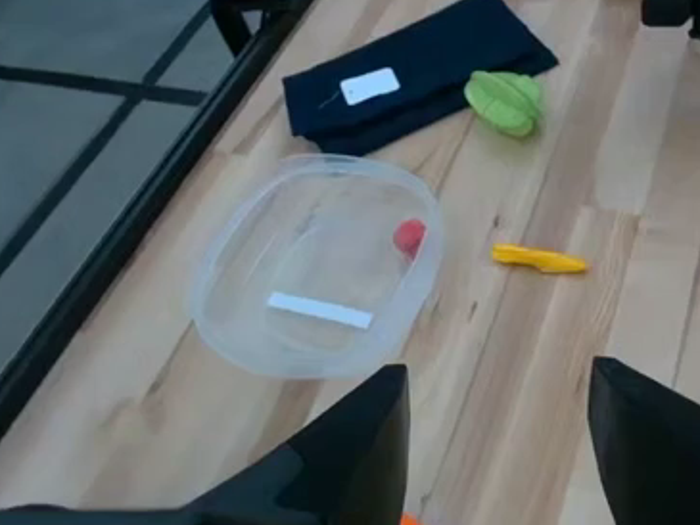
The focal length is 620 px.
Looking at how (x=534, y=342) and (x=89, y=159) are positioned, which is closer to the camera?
(x=534, y=342)

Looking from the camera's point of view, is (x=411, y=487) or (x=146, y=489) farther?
(x=146, y=489)

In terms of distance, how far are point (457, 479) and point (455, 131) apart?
29.8 centimetres

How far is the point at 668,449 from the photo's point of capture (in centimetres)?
7.0

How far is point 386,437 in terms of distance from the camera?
83mm

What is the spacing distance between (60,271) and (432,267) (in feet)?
5.791

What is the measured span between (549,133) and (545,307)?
167 mm

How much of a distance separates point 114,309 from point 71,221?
5.441ft

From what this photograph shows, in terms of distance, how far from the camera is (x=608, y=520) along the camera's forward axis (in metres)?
0.326

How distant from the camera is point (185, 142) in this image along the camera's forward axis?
615mm

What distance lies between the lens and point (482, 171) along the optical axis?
49.9 centimetres

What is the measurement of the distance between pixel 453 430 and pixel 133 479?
0.733ft

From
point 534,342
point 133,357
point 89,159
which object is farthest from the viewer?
point 89,159

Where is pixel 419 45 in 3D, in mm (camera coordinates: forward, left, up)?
(600, -68, 209)

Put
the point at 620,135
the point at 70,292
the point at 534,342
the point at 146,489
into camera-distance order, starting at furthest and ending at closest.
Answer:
the point at 70,292 → the point at 620,135 → the point at 146,489 → the point at 534,342

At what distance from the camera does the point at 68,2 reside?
296.0 cm

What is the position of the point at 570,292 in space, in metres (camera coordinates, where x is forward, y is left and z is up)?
(0.412, -0.152, -0.020)

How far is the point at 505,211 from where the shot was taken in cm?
46.8

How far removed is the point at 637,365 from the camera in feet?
1.211

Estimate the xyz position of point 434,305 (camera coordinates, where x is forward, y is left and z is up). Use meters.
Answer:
(0.442, -0.061, -0.031)

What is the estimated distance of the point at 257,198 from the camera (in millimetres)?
544

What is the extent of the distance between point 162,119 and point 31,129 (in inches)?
21.79

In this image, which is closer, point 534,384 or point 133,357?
point 534,384
